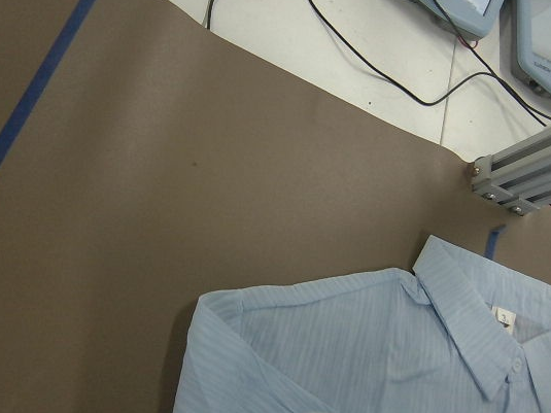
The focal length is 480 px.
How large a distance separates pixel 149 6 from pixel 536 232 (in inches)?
16.22

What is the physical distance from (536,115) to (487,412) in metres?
0.477

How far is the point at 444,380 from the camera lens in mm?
385

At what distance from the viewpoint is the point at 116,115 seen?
1.132 feet

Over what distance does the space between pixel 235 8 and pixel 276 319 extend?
0.371 metres

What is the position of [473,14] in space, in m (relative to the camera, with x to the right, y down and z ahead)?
(0.272, -0.264, 0.660)

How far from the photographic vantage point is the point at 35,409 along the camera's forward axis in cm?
27.3

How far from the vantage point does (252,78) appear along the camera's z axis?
15.76 inches

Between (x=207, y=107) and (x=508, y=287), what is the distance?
1.017 ft

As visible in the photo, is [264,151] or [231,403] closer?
[231,403]

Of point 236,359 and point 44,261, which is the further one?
point 236,359

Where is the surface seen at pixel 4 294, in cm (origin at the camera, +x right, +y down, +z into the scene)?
(-16.2, 5.3, 28.5)

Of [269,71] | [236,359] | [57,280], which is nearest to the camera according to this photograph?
[57,280]

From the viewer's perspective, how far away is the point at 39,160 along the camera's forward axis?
0.315m

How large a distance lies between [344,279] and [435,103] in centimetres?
35.0

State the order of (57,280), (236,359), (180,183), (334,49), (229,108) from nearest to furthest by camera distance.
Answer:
(57,280)
(236,359)
(180,183)
(229,108)
(334,49)

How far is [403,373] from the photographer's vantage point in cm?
37.2

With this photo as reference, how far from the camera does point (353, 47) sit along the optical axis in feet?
1.964

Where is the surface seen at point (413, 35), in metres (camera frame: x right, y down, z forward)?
(0.186, -0.231, 0.648)

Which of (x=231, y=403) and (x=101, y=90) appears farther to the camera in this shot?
(x=101, y=90)

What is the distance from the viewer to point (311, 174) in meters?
0.395

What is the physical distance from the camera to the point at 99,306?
0.304 m

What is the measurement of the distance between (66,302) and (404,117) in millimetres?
452
